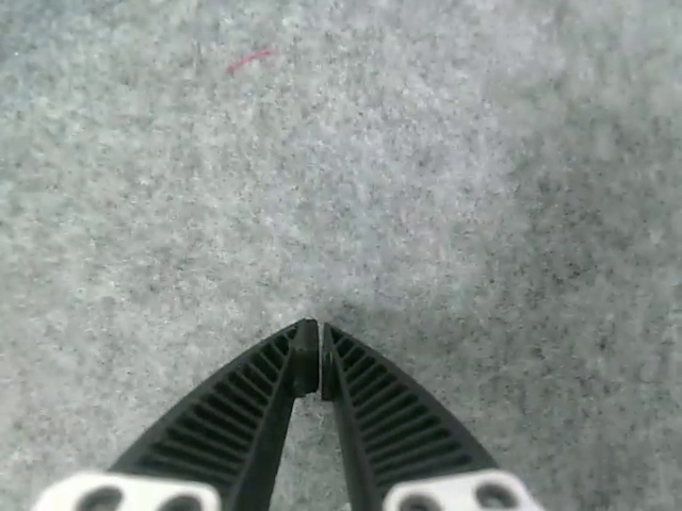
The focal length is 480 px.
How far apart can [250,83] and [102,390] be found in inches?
3.73

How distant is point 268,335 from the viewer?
0.133 meters

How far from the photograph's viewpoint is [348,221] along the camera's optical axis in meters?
0.138

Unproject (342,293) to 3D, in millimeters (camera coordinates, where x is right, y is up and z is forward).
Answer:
(-2, -11, 136)

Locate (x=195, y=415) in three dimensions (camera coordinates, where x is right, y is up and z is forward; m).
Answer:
(-0.030, -0.030, 0.092)

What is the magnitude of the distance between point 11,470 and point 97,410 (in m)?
0.027

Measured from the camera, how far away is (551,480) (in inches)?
5.27

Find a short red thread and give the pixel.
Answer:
(247, 60)

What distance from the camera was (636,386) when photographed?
138 millimetres

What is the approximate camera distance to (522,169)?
0.466ft

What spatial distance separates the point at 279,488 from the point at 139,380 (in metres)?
0.048

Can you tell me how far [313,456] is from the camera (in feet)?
0.430

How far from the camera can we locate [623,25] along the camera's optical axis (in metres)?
0.148

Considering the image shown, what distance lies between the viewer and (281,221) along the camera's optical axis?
13.7 cm

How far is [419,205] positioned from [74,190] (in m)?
0.097
